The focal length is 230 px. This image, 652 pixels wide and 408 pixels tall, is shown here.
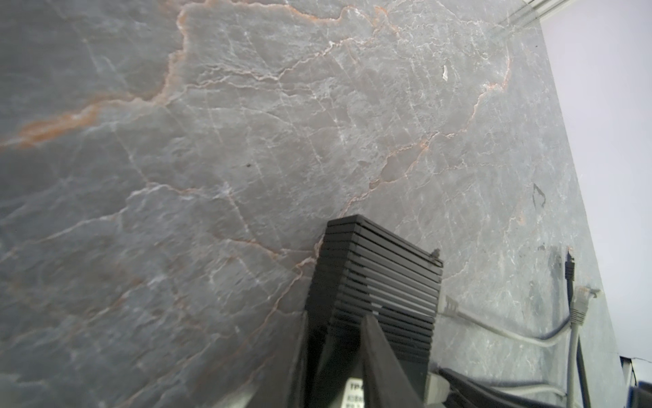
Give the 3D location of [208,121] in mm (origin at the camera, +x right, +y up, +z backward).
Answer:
(-53, 33, -100)

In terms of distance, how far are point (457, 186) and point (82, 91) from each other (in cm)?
23.4

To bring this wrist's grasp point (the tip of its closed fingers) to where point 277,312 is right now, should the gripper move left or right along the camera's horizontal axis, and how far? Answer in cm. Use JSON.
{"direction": "left", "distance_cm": 2.3}

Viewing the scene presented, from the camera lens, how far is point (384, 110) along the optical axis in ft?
0.535

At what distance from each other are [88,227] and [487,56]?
0.376 m

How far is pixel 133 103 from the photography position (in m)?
0.087

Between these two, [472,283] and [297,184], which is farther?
[472,283]

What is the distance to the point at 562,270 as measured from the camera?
32.1 cm

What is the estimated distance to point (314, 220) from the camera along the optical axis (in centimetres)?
12.2

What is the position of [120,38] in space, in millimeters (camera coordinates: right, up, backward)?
(-80, 58, -87)

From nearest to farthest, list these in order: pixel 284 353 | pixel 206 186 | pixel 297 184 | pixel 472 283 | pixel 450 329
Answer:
1. pixel 284 353
2. pixel 206 186
3. pixel 297 184
4. pixel 450 329
5. pixel 472 283

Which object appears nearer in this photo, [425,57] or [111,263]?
[111,263]

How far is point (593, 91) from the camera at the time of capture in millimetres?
438

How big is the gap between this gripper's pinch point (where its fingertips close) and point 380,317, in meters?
0.025

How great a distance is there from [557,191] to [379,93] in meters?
0.376

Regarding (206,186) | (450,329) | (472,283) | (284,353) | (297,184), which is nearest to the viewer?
(284,353)

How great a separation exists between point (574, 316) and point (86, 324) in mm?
474

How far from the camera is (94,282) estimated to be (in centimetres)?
7.5

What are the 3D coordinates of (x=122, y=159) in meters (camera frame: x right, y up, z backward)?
(-0.076, 0.014, -0.083)

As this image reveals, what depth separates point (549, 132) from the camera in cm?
37.4

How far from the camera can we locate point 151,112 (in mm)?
90

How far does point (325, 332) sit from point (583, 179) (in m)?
0.623

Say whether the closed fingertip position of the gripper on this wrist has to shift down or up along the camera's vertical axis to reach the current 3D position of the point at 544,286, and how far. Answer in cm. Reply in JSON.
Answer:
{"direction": "down", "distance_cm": 4.7}

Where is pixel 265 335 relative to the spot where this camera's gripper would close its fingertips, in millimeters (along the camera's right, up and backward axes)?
(-28, -5, -7)

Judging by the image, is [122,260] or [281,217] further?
[281,217]

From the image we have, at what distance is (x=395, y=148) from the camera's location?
16.4cm
